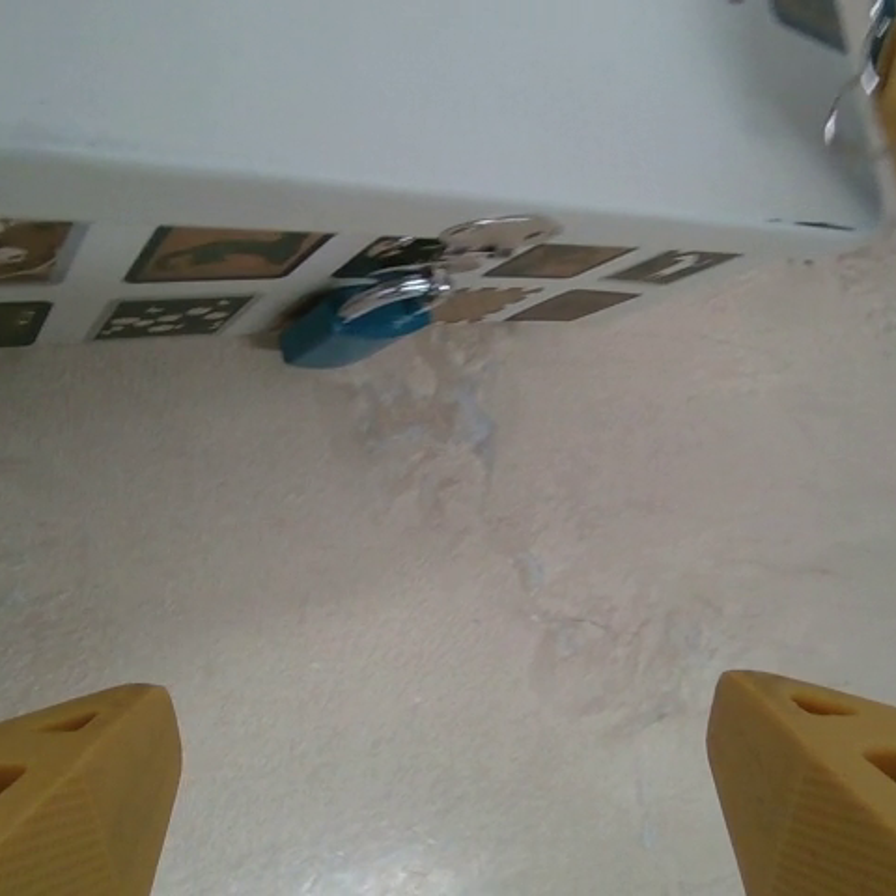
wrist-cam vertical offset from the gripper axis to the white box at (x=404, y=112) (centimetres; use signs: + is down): -6.9
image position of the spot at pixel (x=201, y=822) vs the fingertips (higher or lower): lower
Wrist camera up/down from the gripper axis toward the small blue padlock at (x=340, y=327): up
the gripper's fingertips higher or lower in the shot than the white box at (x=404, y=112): lower
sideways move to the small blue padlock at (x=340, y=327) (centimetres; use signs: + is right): -2.0
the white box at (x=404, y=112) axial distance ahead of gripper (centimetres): 3.2
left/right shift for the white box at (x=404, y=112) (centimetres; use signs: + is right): -0.4
